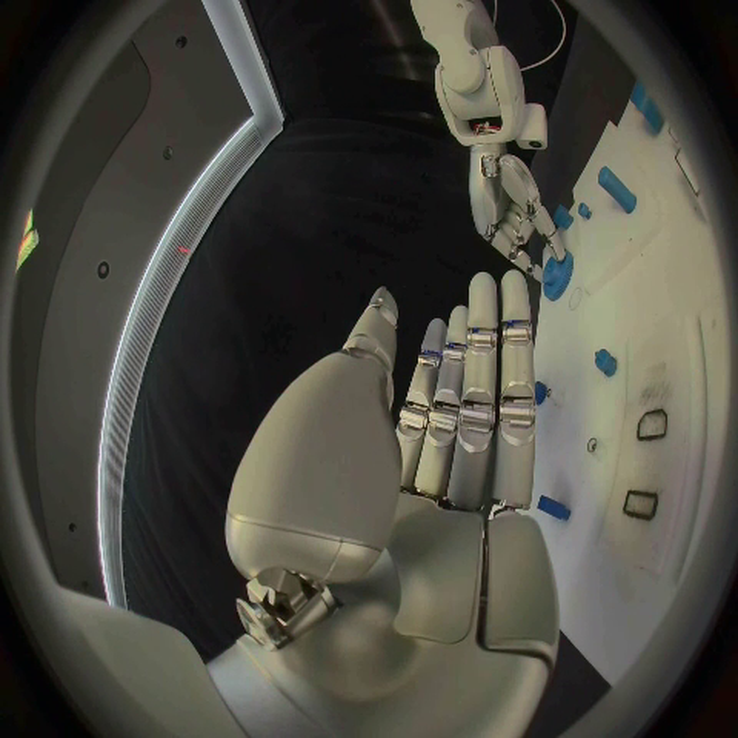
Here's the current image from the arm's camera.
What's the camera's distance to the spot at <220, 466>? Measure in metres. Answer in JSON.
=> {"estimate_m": 0.623}
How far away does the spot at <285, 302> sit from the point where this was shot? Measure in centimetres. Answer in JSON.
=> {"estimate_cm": 67.4}
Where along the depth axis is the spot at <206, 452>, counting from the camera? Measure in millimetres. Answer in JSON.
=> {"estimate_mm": 635}
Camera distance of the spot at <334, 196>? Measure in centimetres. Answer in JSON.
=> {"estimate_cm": 71.1}
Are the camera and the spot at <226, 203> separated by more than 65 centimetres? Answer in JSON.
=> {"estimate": true}
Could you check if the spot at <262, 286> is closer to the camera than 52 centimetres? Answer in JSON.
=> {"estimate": false}
